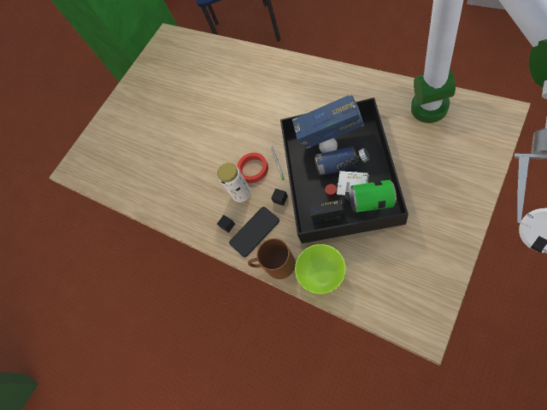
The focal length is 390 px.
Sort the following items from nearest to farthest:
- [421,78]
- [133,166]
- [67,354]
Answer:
[421,78], [133,166], [67,354]

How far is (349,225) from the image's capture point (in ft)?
3.51

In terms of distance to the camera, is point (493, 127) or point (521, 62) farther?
point (521, 62)

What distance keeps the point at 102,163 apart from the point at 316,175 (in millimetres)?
800

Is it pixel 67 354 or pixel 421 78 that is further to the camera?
pixel 67 354

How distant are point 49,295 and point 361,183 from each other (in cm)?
199.3

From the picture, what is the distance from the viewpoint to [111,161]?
1.45 metres

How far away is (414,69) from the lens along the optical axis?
2.33 metres

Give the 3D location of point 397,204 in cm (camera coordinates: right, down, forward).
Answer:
(35.8, -0.1, 113.3)

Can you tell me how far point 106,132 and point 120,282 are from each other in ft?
3.26

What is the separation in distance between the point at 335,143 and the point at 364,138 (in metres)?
0.10

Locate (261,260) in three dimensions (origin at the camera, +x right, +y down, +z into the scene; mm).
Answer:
(-32, 154, 1102)

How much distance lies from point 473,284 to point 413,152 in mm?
919

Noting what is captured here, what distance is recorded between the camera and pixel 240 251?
117.5 centimetres

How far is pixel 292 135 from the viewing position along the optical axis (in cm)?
131.3

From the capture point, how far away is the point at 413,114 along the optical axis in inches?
48.73

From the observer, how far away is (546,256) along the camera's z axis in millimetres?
1760

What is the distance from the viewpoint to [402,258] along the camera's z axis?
107.1cm

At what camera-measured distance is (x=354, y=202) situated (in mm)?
1033

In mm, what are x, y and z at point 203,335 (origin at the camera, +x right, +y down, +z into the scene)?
(-346, 647, 1957)

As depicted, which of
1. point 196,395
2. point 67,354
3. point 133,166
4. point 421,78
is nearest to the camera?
point 421,78

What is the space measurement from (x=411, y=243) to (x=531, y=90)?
5.273 feet

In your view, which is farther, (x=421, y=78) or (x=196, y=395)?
(x=196, y=395)
